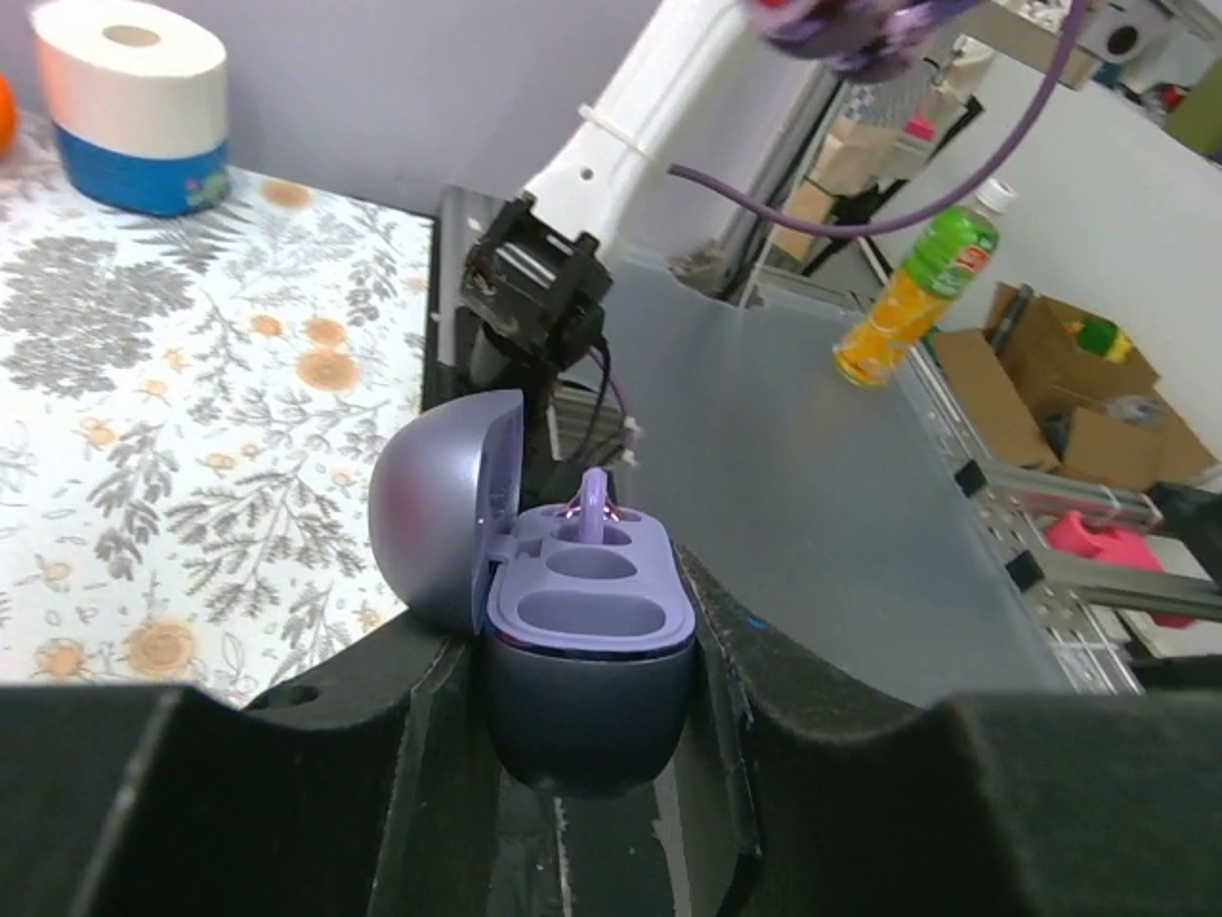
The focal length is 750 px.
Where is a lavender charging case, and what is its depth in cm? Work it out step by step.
Position in the image: (583, 625)
Edges: (433, 410), (662, 769)
Size in pixels = sqrt((662 - 433)^2 + (769 - 410)^2) = 426 px
Physical size: about 5.5 cm
Distance from the camera = focal length * physical size / size in pixels = 750 * 5.5 / 426 = 9.7 cm
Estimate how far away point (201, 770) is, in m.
0.039
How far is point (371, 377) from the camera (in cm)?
52.0
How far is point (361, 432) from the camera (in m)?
0.484
